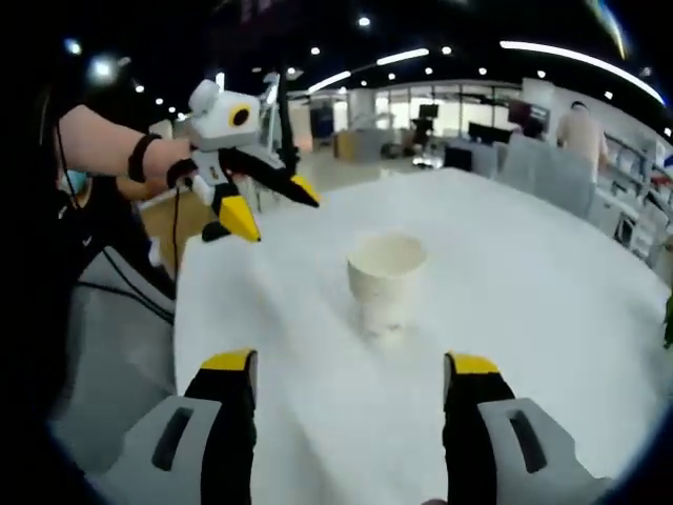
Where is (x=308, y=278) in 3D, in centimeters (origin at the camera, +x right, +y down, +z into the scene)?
(-6.2, 3.5, 34.9)

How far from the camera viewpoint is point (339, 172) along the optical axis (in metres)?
4.404

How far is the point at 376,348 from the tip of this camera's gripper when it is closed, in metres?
0.120

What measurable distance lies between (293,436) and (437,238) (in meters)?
0.416

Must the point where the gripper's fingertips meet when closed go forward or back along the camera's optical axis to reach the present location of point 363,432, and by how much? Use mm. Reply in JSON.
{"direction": "forward", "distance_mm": 27}

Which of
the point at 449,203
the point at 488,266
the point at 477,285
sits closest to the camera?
the point at 477,285

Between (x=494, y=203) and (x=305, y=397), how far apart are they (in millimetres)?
735

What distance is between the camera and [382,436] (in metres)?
0.150

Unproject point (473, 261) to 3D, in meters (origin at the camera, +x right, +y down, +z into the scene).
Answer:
(0.225, 0.009, 0.354)

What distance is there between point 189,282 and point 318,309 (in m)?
0.275

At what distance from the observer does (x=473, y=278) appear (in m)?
0.318

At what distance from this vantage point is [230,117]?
183 mm

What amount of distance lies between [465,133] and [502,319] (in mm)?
5468

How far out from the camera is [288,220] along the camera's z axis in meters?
0.550

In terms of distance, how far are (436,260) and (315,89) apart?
20.974ft

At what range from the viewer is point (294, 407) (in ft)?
0.583

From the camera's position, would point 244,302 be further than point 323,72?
No

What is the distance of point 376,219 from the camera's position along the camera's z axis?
1.694 ft

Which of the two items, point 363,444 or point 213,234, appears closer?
point 363,444

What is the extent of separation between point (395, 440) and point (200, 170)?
324mm

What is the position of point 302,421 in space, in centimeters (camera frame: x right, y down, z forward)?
(-4.3, 15.5, 16.5)

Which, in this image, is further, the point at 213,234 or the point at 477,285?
the point at 213,234

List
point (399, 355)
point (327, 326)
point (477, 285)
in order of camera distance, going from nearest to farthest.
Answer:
point (399, 355) → point (327, 326) → point (477, 285)

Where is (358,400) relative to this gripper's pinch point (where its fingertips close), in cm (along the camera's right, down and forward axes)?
(-0.1, 8.4, 5.6)

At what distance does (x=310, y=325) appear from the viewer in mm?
268

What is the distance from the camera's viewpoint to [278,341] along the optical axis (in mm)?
248

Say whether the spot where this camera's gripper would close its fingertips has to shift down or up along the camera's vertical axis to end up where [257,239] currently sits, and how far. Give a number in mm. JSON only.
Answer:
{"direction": "up", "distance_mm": 72}
